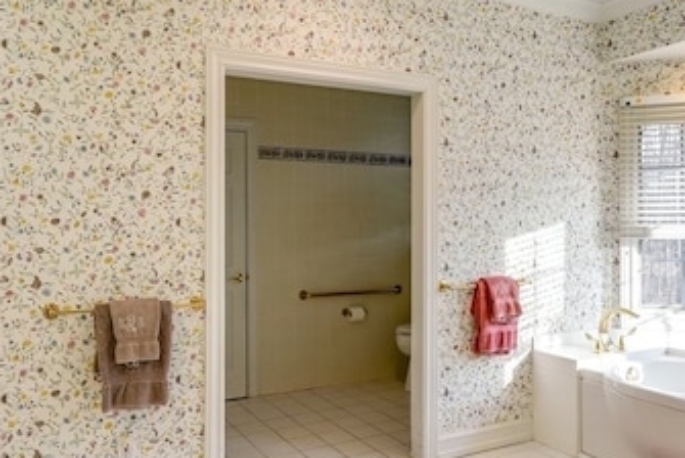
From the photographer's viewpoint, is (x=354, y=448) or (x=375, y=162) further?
(x=375, y=162)

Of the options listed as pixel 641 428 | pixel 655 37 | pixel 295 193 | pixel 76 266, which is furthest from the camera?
pixel 295 193

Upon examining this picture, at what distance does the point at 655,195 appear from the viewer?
3.69 m

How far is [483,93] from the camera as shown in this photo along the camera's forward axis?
331 centimetres

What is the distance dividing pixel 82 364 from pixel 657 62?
3.58m

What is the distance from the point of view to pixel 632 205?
371 cm

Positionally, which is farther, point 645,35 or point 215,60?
point 645,35

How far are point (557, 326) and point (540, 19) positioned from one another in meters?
1.80

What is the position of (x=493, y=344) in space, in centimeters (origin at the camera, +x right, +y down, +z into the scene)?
(81, 62, 325)

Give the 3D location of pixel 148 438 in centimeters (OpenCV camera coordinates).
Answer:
(-82, 88, 246)

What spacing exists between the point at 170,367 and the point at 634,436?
2.23m

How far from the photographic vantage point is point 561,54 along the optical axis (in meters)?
3.58

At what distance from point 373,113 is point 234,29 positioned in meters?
2.33

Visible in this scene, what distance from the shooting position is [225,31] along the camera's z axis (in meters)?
2.60

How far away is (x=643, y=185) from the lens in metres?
3.71

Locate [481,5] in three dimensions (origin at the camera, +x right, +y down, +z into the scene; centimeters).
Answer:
(75, -122, 329)

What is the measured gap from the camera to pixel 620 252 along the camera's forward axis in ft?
12.4

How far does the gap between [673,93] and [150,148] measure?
10.1ft

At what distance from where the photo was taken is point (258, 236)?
4.35 metres

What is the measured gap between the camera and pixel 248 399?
427cm

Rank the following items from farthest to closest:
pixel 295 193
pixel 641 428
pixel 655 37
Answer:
pixel 295 193, pixel 655 37, pixel 641 428

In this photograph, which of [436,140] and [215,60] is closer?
[215,60]

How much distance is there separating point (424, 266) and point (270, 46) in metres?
1.36
